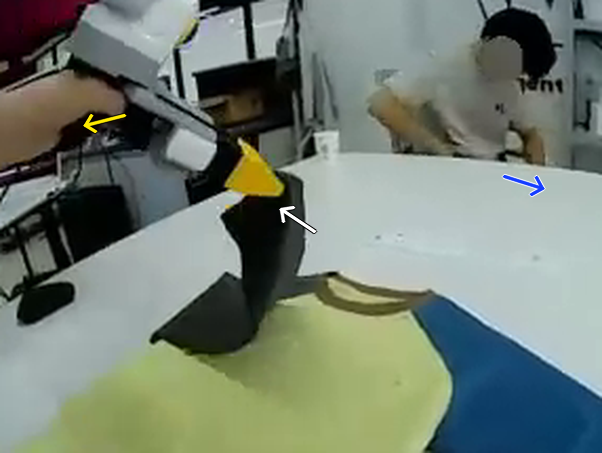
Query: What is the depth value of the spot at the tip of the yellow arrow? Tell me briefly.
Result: The depth is 274 millimeters.
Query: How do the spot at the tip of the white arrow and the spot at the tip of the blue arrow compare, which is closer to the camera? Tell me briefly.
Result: The spot at the tip of the white arrow, it seems.
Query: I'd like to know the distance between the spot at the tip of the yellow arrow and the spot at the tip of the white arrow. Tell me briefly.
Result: Just about 158 millimeters.
